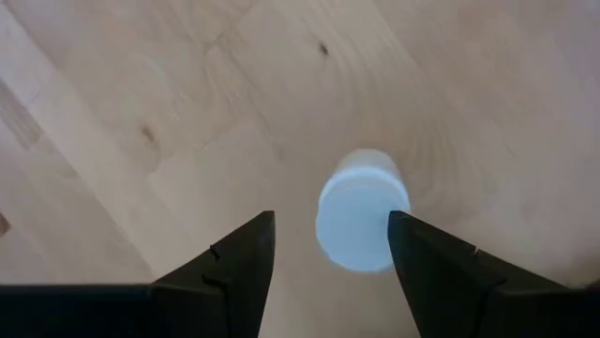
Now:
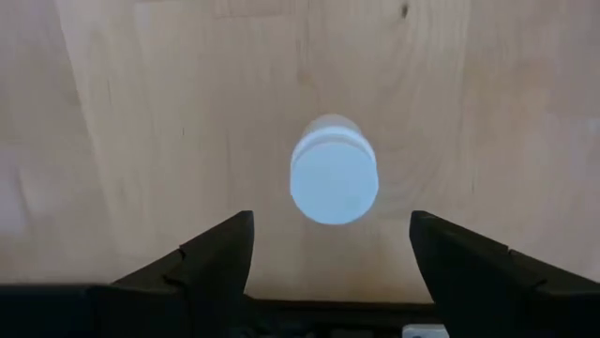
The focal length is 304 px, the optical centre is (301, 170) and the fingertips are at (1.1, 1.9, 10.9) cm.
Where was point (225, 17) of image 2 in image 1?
[203, 147]
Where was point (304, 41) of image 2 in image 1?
[266, 128]
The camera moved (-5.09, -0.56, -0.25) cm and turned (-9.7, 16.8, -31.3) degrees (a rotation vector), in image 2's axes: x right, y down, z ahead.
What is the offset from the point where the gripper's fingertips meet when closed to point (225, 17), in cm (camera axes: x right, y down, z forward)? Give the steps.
In image 1: (203, 147)
Lens distortion: small
Without the rotation = (203, 147) rotated by (9.7, -16.8, 31.3) degrees = (137, 4)
Shift in x = 137 - 225 = -88 px
Pixels from centre = 137 - 301 = -164 px
Depth = (focal length * move right - pixels from centre * move ahead) / shift = (304 * (-5.09) - (-164) * (-0.25)) / (-88) = (-1547.36 - 41) / (-88) = -1588.36 / (-88) = 18.0 cm
Right of the camera = (x - centre x) * depth / focal length = (225 - 301) * 18.0 / 304 = -4.5 cm
Down from the camera = (y - centre y) * depth / focal length = (17 - 170) * 18.0 / 304 = -9.1 cm
From the fingertips = (right, down, depth) - fingertips = (-4.5, -9.1, 18.0) - (1.1, 1.9, 10.9) = (-5.6, -11.0, 7.1) cm
Between the fingers? no
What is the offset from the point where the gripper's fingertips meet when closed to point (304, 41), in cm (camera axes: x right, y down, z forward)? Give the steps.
In image 1: (266, 128)
Lens distortion: small
Without the rotation = (266, 128) rotated by (9.7, -16.8, 31.3) degrees = (217, 32)
Shift in x = 217 - 304 = -87 px
Pixels from centre = 217 - 301 = -84 px
Depth = (focal length * move right - pixels from centre * move ahead) / shift = (304 * (-5.09) - (-84) * (-0.25)) / (-87) = (-1547.36 - 21) / (-87) = -1568.36 / (-87) = 18.0 cm
Right of the camera = (x - centre x) * depth / focal length = (304 - 301) * 18.0 / 304 = 0.2 cm
Down from the camera = (y - centre y) * depth / focal length = (41 - 170) * 18.0 / 304 = -7.6 cm
From the fingertips = (right, down, depth) - fingertips = (0.2, -7.6, 18.0) - (1.1, 1.9, 10.9) = (-0.9, -9.5, 7.1) cm
Between the fingers? no
